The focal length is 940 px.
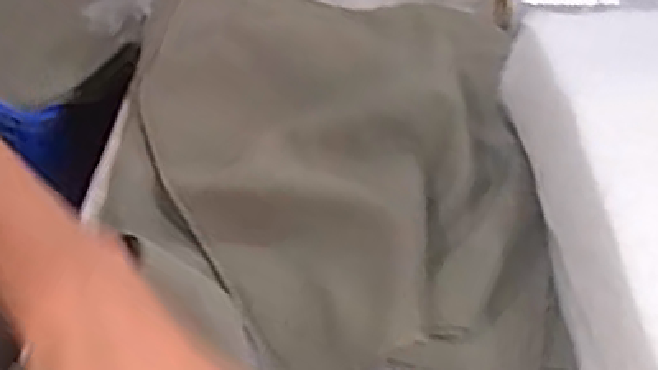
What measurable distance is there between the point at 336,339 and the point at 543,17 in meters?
0.456

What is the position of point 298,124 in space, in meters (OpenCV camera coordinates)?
(-0.033, -0.067, 1.029)

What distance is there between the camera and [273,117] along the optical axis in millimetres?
1032

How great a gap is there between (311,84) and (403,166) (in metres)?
0.166

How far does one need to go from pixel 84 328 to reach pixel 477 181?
2.240 feet

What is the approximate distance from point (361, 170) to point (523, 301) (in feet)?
0.666

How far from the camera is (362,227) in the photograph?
88.2cm

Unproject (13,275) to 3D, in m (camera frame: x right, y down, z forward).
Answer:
(-0.124, 0.036, 0.362)

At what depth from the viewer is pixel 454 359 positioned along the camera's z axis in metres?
0.902

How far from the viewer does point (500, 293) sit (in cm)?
93.6

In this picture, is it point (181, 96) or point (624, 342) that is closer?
point (624, 342)

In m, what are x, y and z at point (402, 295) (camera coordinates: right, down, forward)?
(0.064, 0.097, 0.838)

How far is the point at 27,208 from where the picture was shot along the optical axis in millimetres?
380

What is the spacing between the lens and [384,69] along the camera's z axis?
106.3 centimetres

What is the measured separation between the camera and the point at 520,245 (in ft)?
3.116

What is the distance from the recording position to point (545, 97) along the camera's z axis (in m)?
0.915

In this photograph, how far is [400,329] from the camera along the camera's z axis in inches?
32.43

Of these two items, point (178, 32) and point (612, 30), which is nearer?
point (612, 30)

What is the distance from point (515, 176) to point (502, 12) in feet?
1.108

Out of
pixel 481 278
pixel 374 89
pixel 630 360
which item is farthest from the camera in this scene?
pixel 374 89

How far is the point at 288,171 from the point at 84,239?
1.924 ft

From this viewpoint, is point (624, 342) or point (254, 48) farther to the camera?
point (254, 48)

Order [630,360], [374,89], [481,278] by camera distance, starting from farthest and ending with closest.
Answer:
1. [374,89]
2. [481,278]
3. [630,360]
